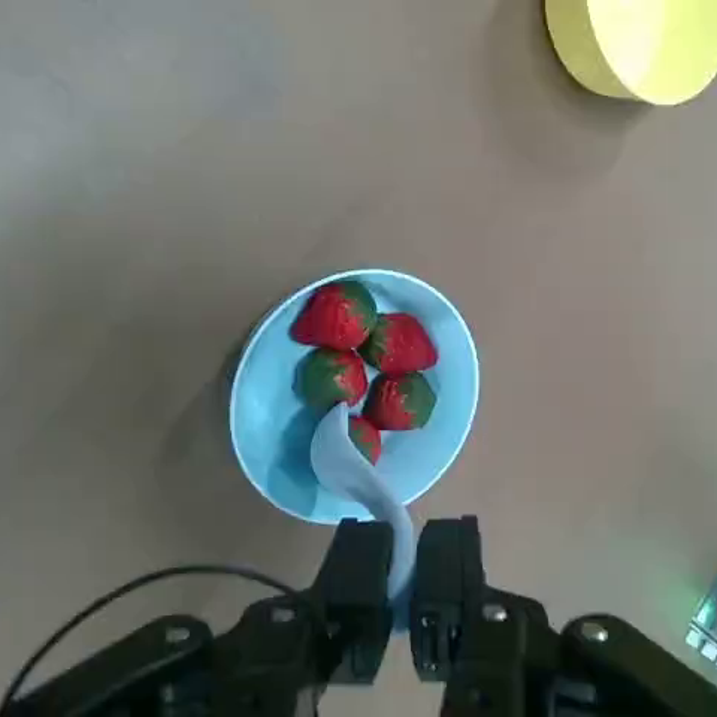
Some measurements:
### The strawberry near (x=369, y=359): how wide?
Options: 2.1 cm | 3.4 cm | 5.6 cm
3.4 cm

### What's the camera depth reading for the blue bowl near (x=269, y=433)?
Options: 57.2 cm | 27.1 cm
27.1 cm

